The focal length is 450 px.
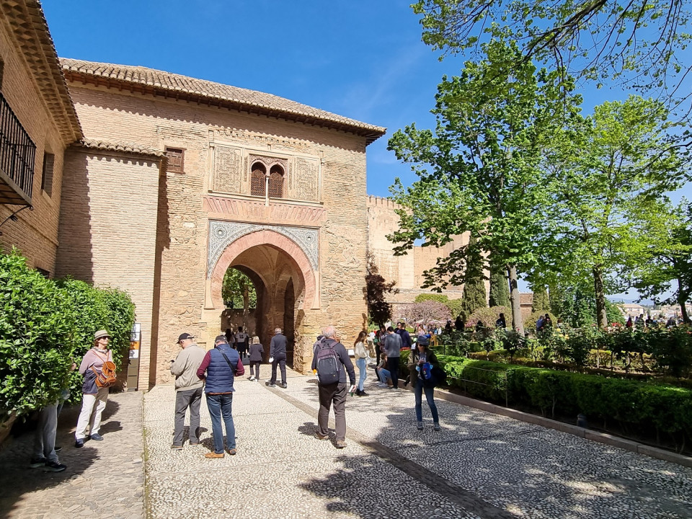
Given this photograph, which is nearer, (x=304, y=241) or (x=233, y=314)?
(x=304, y=241)

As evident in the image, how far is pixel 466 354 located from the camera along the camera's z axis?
14.4m

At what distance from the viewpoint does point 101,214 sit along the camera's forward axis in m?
11.2

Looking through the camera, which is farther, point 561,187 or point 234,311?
point 234,311

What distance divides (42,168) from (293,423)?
719 centimetres

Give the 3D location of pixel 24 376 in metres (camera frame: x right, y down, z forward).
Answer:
(-2.83, 1.03, 3.98)

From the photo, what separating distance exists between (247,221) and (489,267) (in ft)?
27.6

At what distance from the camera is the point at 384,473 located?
17.3 feet

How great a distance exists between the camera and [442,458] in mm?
5883

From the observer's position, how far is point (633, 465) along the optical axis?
5543 mm

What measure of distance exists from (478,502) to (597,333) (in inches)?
340

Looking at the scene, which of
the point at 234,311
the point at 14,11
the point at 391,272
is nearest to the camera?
the point at 14,11

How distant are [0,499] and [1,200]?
393cm

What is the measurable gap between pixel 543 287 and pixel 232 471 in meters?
12.9

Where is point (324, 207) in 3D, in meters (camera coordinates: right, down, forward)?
(-0.74, -1.75, 15.13)

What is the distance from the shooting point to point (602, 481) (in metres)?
5.00

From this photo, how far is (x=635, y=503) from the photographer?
4.42 metres

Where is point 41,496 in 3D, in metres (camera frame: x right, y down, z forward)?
(-3.09, 2.41, 4.59)

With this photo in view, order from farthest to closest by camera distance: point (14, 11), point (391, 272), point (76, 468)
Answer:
point (391, 272) > point (14, 11) > point (76, 468)

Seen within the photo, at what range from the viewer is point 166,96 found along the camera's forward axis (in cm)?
1331

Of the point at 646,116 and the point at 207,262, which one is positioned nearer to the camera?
the point at 646,116

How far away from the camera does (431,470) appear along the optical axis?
541 cm

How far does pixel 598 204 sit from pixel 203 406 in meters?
13.7
